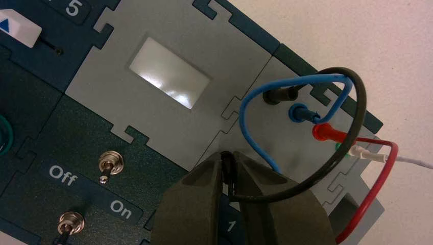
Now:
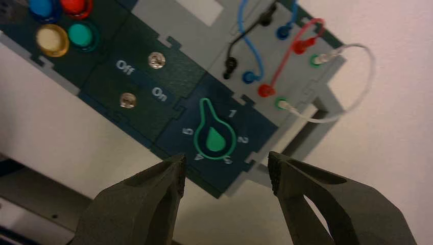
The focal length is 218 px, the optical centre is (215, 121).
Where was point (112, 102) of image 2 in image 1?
[47, 226]
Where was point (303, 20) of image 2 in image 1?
[326, 93]
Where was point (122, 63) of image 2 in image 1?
[57, 169]
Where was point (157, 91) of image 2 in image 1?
[117, 206]
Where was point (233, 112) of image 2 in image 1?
[233, 223]
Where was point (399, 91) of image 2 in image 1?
[424, 145]
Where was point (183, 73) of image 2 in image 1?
[154, 177]
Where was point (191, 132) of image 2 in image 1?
out of view
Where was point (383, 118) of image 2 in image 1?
[406, 178]
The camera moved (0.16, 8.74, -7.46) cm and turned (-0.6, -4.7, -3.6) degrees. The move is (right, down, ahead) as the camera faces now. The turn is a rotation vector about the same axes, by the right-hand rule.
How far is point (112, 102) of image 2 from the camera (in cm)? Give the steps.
In image 1: (47, 226)
Lens distortion: small
Without the rotation = (47, 226) rotated by (0.6, 4.7, 3.6) degrees = (69, 208)
Shift in y = 208 − 102 = 106 px
Pixels from centre = 208 − 121 = 87 px
Depth = (focal length × move down − pixels from centre × move ahead) ÷ shift = (218 × 8.74 − 87 × (-7.46)) ÷ 106 = (1905.32 − (-649.02)) ÷ 106 = 2554.34 ÷ 106 = 24.1 cm
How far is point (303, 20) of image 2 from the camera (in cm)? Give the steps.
In image 1: (326, 93)
Lens distortion: small
Without the rotation = (326, 93) rotated by (0.6, 4.7, 3.6) degrees = (351, 97)
Shift in y = 97 − 20 = 77 px
Pixels from centre = 97 − 121 = -24 px
Depth = (focal length × move down − pixels from centre × move ahead) ÷ shift = (218 × 8.74 − (-24) × (-7.46)) ÷ 77 = (1905.32 − 179.04) ÷ 77 = 1726.28 ÷ 77 = 22.4 cm
